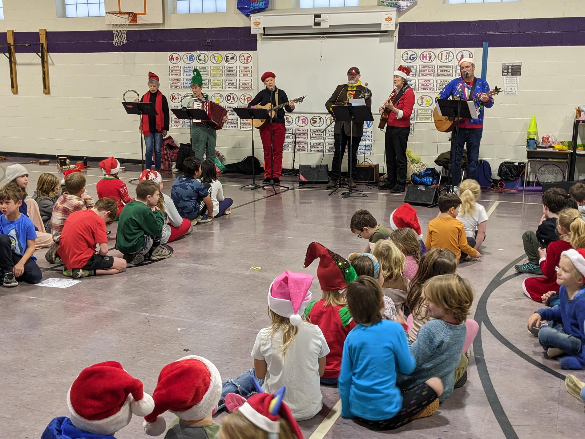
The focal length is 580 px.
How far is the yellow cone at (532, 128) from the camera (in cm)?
975.8
